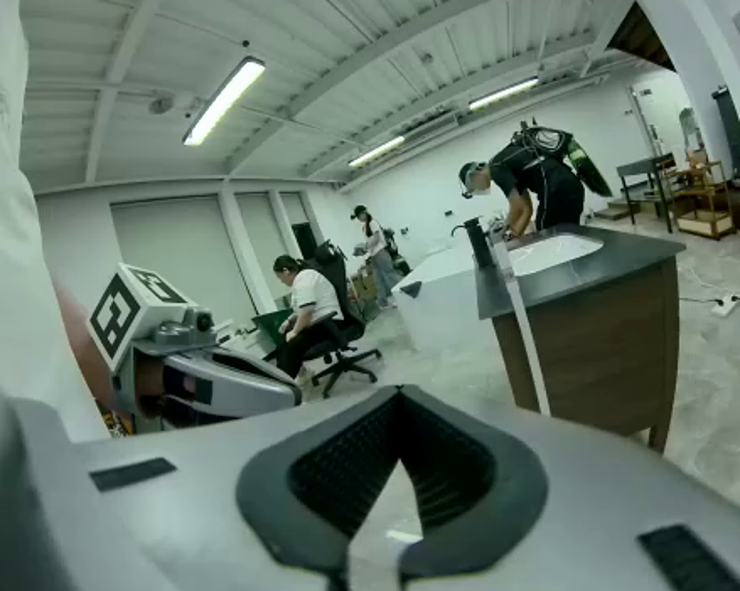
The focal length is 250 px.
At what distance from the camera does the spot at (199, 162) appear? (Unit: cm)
288.4 cm from the camera.
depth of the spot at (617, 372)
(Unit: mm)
I'd say 449 mm.
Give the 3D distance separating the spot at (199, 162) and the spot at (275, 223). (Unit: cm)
Approximately 161.9 cm.
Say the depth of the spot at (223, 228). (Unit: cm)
Its depth is about 350.0 cm.
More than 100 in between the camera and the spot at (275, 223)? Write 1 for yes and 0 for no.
1
